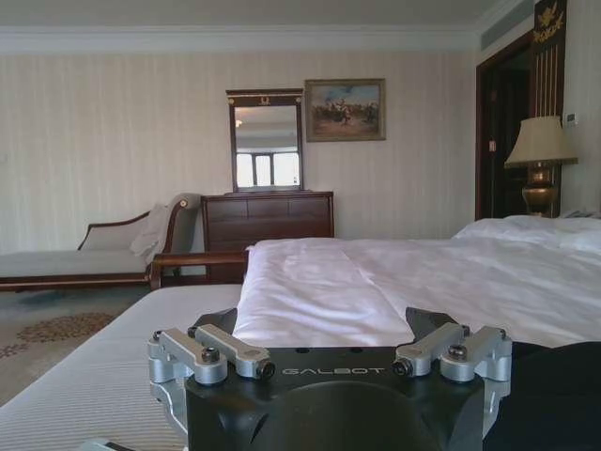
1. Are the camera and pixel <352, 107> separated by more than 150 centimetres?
Yes.
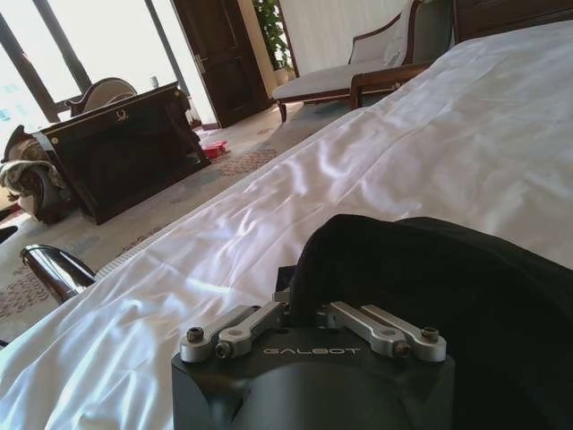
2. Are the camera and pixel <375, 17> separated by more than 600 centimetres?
No.
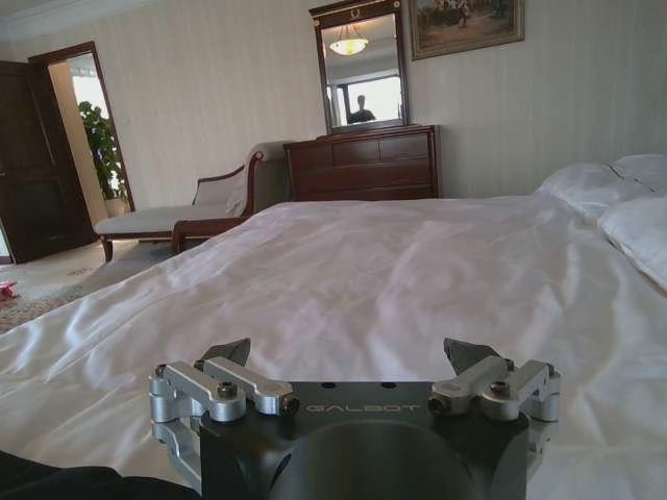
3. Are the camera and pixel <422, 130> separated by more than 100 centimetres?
Yes.
